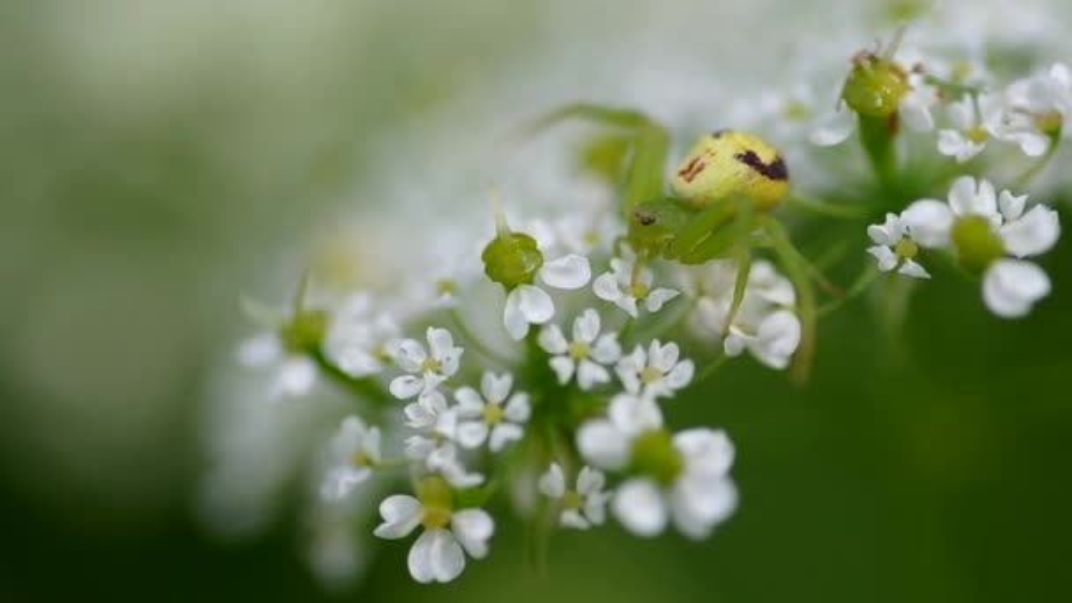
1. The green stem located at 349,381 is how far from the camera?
0.079 m
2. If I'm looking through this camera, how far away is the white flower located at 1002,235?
0.068 m
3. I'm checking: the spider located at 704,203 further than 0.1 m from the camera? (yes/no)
no
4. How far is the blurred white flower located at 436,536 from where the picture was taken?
0.070 m
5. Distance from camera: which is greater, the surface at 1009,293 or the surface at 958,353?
the surface at 958,353
